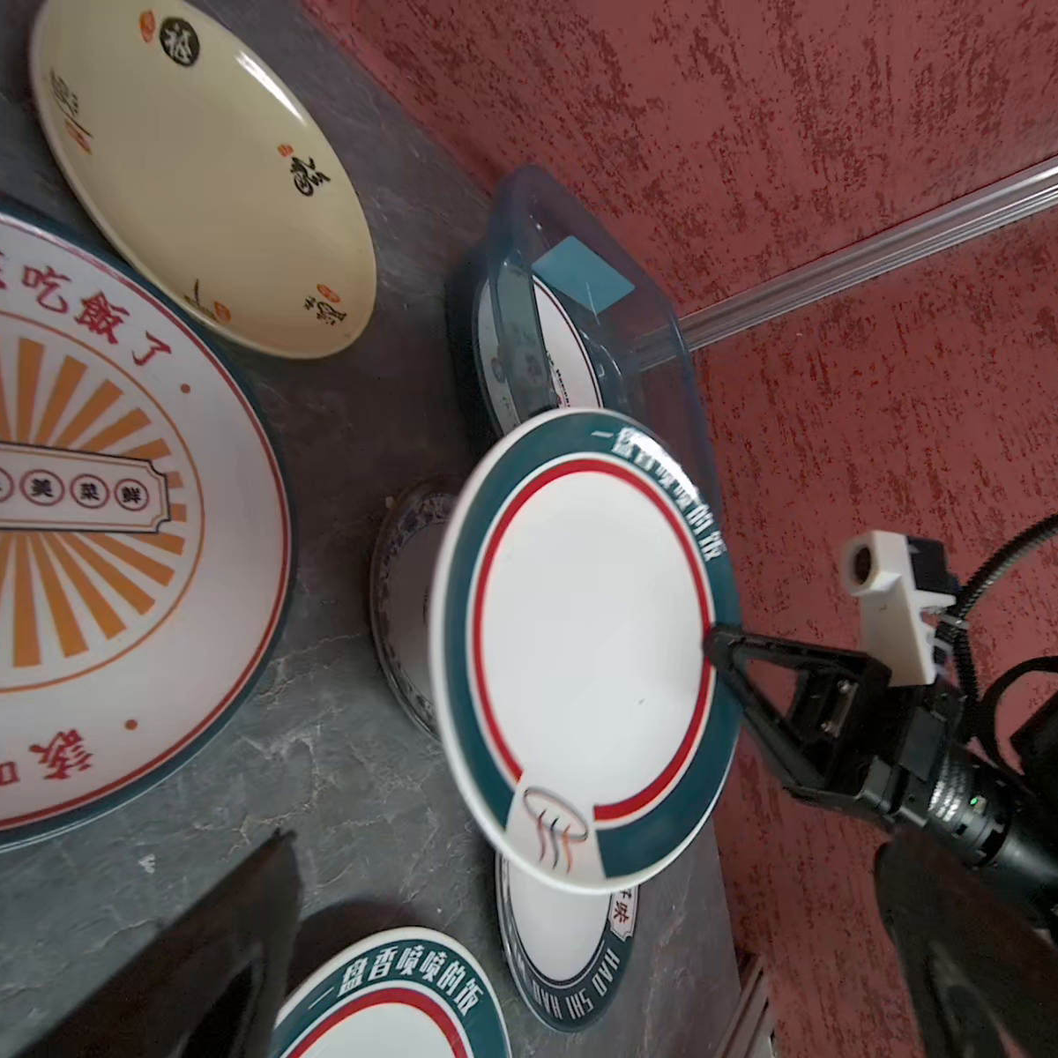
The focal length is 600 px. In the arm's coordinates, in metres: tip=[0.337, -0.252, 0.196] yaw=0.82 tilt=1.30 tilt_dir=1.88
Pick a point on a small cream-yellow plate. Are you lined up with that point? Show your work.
Small cream-yellow plate: pixel (202, 167)
Going straight down, the gripper lands at: (17, 890)
Error right in the picture ≈ -0.040 m (as if seen from straight overhead; perspective puts the point's pixel right of the landing spot)
Error up in the picture ≈ 0.270 m
Picture right, in the arm's axes = (cos(yaw), sin(yaw)) = (cos(0.82), sin(0.82)) = (0.682, 0.731)
Picture up, in the arm's axes = (-sin(yaw), cos(yaw)) = (-0.731, 0.682)
Move = error right · picture right + error up · picture up = -0.040 · (0.682, 0.731) + 0.270 · (-0.731, 0.682) = (-0.225, 0.155) m
New position = tip + move = (0.337, -0.252) + (-0.225, 0.155) = (0.112, -0.097) m
Length of the move = √((-0.225)² + 0.155²) = 0.273 m
Lined up (within 0.02 m)? 0.273 ≥ 0.02, so no
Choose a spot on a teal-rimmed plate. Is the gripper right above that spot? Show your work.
Teal-rimmed plate: pixel (584, 570)
Going straight down, the gripper lands at: (17, 890)
Error right in the picture ≈ 0.106 m
Error up in the picture ≈ 0.110 m
Picture right, in the arm's axes = (cos(yaw), sin(yaw)) = (cos(0.82), sin(0.82)) = (0.682, 0.731)
Picture up, in the arm's axes = (-sin(yaw), cos(yaw)) = (-0.731, 0.682)
Move = error right · picture right + error up · picture up = 0.106 · (0.682, 0.731) + 0.110 · (-0.731, 0.682) = (-0.008, 0.153) m
New position = tip + move = (0.337, -0.252) + (-0.008, 0.153) = (0.329, -0.099) m
Length of the move = √((-0.008)² + 0.153²) = 0.153 m
Lined up (within 0.02 m)? 0.153 ≥ 0.02, so no
